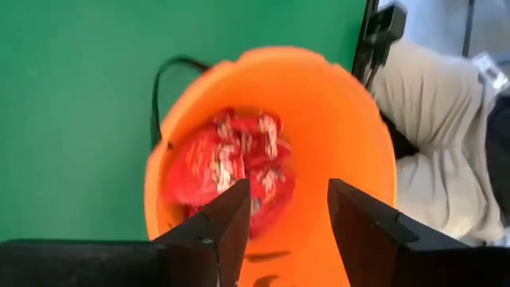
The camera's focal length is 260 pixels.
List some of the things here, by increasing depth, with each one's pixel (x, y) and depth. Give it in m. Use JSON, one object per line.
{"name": "orange plastic bucket", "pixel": [333, 126], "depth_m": 0.227}
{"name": "red snack package", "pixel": [203, 167], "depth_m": 0.240}
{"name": "red snack package", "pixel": [222, 121], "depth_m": 0.263}
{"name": "red snack package", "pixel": [264, 130], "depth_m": 0.264}
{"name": "red snack package", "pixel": [272, 187], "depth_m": 0.276}

